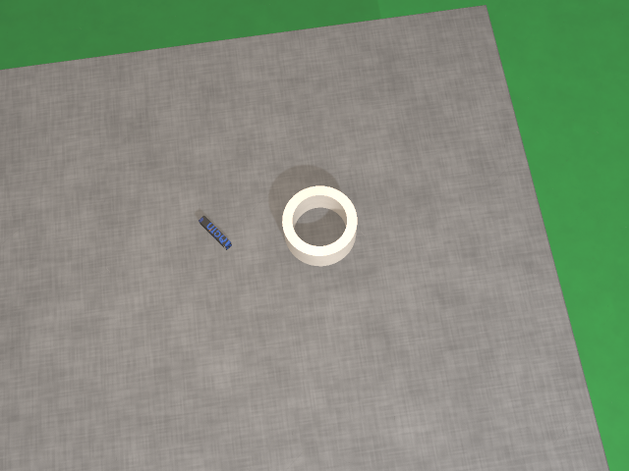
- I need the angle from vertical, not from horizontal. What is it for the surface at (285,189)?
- around 90 deg
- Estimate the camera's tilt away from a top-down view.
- around 19 deg
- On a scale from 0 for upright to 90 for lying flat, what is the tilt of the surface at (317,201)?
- around 0 deg
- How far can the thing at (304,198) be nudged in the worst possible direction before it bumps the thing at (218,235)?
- around 7.7 cm
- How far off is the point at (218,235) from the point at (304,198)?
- around 13.4 cm
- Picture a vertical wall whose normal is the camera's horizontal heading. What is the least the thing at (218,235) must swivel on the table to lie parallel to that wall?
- around 45 deg
